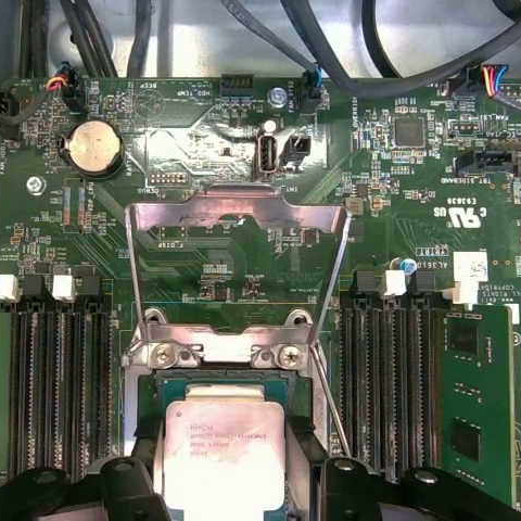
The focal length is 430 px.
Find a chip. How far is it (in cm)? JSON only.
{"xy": [409, 129], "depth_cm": 16.7}
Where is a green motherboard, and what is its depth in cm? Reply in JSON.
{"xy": [441, 211], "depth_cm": 16.5}
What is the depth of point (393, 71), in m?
0.171
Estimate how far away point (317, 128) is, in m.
0.168
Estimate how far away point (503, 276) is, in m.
0.163
